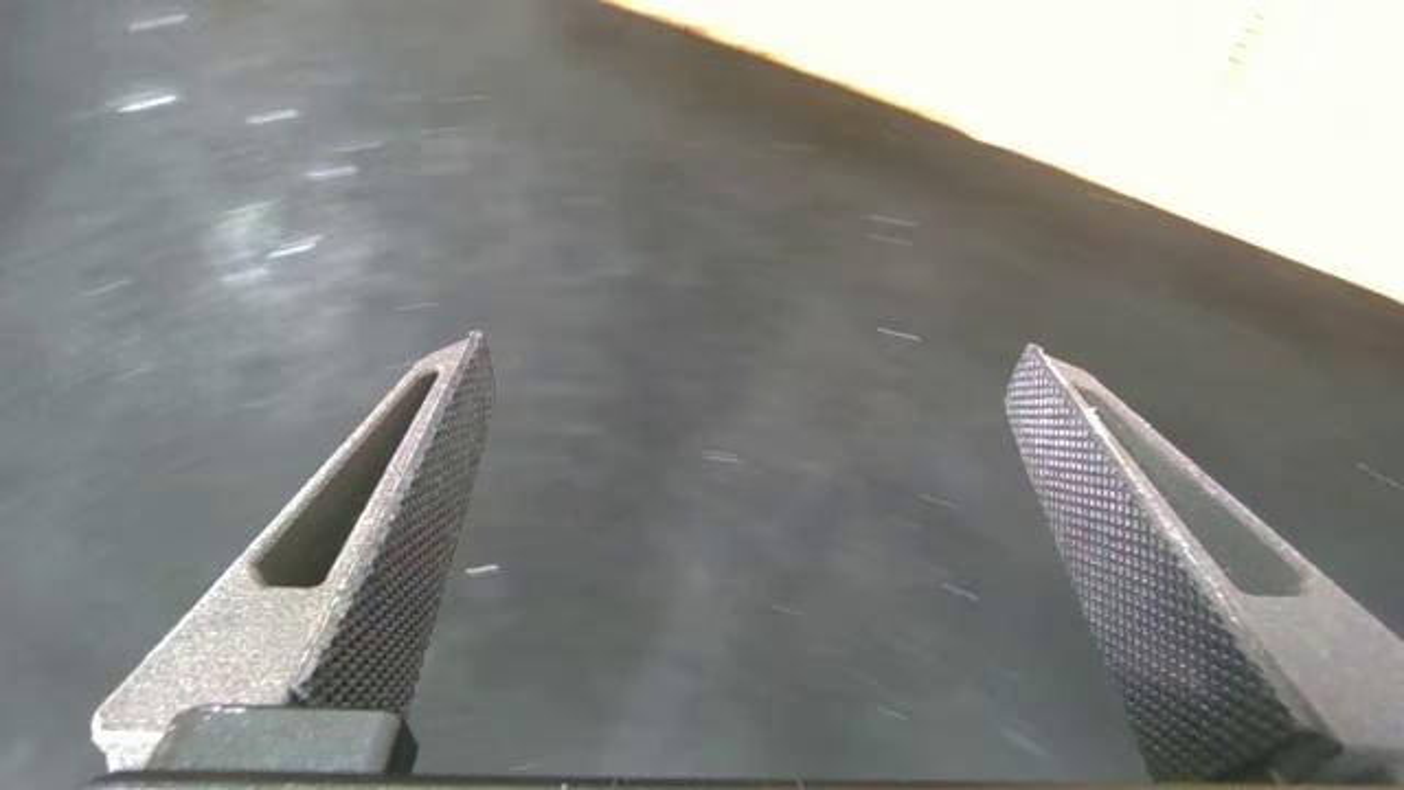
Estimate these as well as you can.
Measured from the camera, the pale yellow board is 22.4 centimetres away.
